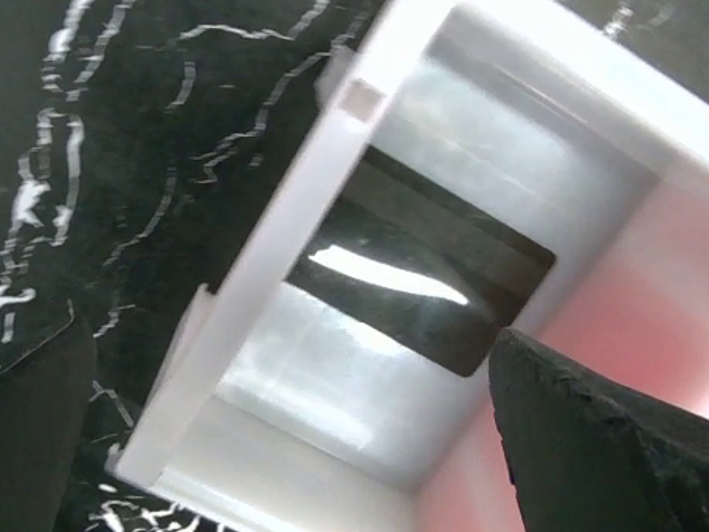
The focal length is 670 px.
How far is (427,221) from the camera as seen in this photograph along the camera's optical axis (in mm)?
225

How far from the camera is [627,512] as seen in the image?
0.299 ft

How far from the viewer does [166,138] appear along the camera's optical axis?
210 millimetres

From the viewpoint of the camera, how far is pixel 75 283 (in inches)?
8.83

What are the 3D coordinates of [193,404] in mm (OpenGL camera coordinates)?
(-37, -31, -150)

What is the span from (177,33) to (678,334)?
16.4cm

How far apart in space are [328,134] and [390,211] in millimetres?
89

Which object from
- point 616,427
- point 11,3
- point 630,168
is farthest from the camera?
point 630,168

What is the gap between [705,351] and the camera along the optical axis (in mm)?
169

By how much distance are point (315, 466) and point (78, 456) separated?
0.091m

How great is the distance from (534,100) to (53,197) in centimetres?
15.8

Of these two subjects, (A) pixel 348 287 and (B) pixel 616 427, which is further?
(A) pixel 348 287

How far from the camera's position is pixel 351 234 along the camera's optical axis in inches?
8.84

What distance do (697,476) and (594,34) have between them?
0.089 metres

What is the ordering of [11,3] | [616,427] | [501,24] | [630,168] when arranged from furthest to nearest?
[630,168]
[11,3]
[501,24]
[616,427]

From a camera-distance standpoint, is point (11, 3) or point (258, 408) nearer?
point (11, 3)

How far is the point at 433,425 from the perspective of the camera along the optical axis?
25.1cm

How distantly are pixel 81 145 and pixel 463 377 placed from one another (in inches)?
6.04

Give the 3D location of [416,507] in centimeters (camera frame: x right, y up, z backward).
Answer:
(2.2, -8.9, -25.2)

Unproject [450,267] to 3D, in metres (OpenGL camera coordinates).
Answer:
(0.032, 0.000, -0.231)

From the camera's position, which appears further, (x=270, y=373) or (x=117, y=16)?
(x=270, y=373)

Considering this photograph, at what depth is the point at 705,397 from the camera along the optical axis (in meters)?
0.164

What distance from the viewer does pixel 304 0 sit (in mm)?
199
